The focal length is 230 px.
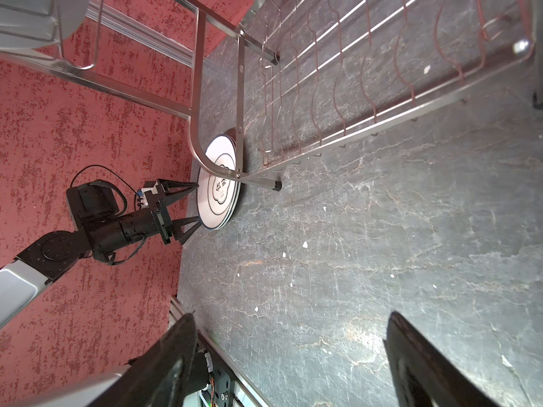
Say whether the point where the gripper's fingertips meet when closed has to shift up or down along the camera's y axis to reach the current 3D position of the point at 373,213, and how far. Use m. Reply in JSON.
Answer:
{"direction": "up", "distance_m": 0.039}

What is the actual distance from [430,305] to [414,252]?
4.6 cm

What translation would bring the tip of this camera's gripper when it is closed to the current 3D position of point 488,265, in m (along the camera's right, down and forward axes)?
(0.169, -0.002, 0.078)

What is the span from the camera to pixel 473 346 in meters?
0.178

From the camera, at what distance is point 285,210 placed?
1.221 ft

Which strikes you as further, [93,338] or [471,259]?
[93,338]

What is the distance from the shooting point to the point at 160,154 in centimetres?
73.2

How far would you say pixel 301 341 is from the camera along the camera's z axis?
1.058ft

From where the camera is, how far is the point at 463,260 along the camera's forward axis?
0.187 metres

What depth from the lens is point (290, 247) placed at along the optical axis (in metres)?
0.356

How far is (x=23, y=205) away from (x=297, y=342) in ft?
2.190

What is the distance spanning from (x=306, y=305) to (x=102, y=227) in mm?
398

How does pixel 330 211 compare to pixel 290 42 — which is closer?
pixel 330 211

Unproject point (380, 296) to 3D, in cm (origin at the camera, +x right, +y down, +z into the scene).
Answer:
(11.8, 9.4, 24.1)

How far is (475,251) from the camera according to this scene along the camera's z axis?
181 millimetres

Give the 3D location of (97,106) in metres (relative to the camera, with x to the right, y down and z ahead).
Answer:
(-0.460, -0.241, 0.637)

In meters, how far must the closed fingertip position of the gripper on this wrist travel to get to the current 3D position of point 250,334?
0.365

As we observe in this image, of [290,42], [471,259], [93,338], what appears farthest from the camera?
[93,338]

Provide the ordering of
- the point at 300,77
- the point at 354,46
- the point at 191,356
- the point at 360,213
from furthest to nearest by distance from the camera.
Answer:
the point at 300,77 > the point at 354,46 > the point at 360,213 > the point at 191,356

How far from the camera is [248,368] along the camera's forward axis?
0.414 m

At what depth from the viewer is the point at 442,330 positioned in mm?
195

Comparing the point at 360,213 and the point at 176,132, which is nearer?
the point at 360,213

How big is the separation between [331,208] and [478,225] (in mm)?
152

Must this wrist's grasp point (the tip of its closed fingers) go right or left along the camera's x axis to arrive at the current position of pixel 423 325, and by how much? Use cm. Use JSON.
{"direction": "right", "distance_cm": 13.6}

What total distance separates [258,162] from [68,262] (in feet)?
1.159

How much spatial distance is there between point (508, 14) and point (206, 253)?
614 millimetres

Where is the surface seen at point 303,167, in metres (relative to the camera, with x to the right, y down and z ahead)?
(0.050, -0.052, 0.349)
